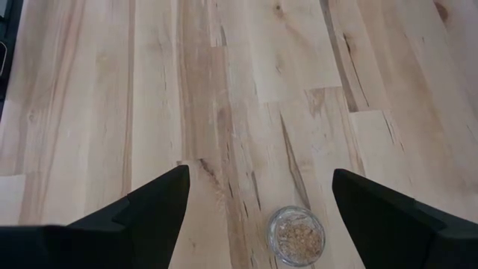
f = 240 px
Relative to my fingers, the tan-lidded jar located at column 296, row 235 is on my right.
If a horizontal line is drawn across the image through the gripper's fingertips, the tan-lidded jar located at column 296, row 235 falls below it.
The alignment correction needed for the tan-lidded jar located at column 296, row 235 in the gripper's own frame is 1.1 in to the right and 2.4 in down.
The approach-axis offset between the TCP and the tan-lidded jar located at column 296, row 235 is 1.2 in.
